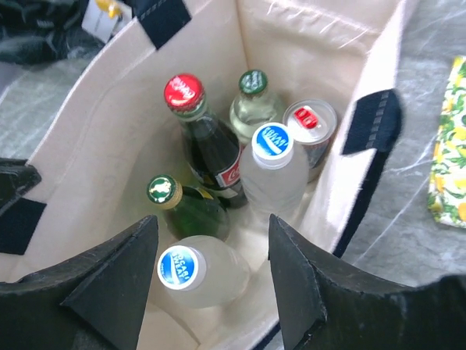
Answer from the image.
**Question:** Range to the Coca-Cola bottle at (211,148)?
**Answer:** Close to 26.4 cm.

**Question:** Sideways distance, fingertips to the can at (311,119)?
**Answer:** Best guess: 9.2 cm to the right.

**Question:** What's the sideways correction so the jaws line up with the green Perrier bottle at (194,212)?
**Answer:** Estimate: 2.2 cm to the left.

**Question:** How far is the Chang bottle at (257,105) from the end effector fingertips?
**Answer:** Something like 18.9 cm.

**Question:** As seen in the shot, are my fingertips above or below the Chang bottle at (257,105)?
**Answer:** In the shot, the fingertips are below the Chang bottle at (257,105).

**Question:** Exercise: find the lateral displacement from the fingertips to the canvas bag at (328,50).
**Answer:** For the canvas bag at (328,50): 9.0 cm to the right.

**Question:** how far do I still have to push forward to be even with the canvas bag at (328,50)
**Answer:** About 16.1 cm along the axis.

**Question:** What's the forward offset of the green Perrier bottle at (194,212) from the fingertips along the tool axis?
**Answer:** 9.0 cm more.

